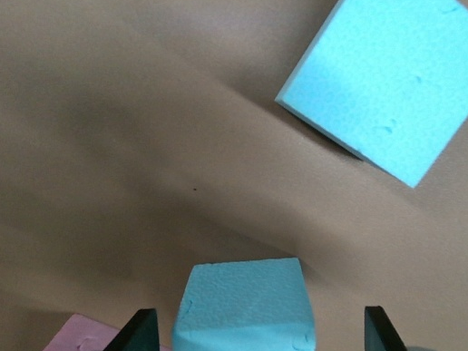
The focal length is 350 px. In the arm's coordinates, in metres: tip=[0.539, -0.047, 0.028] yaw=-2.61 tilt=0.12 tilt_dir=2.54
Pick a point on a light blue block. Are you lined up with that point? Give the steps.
Light blue block: pixel (247, 326)
Spot straight below the gripper: (261, 311)
Error right in the picture ≈ -0.005 m
Error up in the picture ≈ 0.009 m, after correcting for the viewing angle (in raw pixels, the point is below the landing spot)
Picture right, in the arm's axes = (cos(yaw), sin(yaw)) = (cos(-2.61), sin(-2.61)) = (-0.862, -0.507)
Picture up, in the arm's axes = (-sin(yaw), cos(yaw)) = (0.507, -0.862)
Move = error right × picture right + error up × picture up = -0.005 × (-0.862, -0.507) + 0.009 × (0.507, -0.862) = (0.009, -0.005) m
Target = tip + move = (0.539, -0.047) + (0.009, -0.005) = (0.548, -0.052) m
Length of the move = √(0.009² + (-0.005)²) = 0.010 m
Lined up (within 0.02 m)? 0.010 < 0.02, so yes
